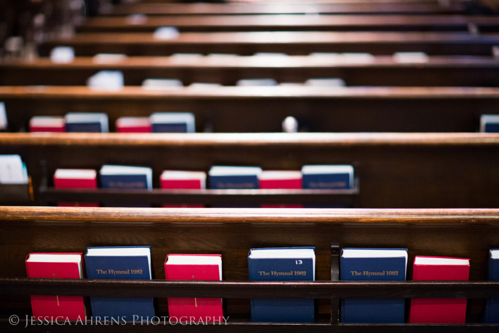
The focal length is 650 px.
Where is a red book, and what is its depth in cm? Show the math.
Location: (60, 272)
Opposite edges: (49, 253), (63, 321)
Span in the image = sqrt((63 - 49)^2 + (321 - 253)^2) = 69 px
True span: about 15.7 cm
Distance = focal length * true span / span in the image = 650 * 15.7 / 69 = 147.9 cm
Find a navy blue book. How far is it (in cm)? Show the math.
Location: (282, 272)
Opposite edges: (282, 248), (282, 322)
Span in the image = 322 - 248 = 74 px
True span: about 16.4 cm
Distance = focal length * true span / span in the image = 650 * 16.4 / 74 = 144.1 cm
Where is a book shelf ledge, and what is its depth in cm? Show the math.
Location: (201, 196)
Opposite edges: (42, 194), (356, 194)
Span in the image = 356 - 42 = 314 px
True span: about 91.4 cm
Distance = focal length * true span / span in the image = 650 * 91.4 / 314 = 189.2 cm
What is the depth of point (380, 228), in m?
1.441
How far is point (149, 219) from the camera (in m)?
1.434
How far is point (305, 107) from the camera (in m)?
2.191
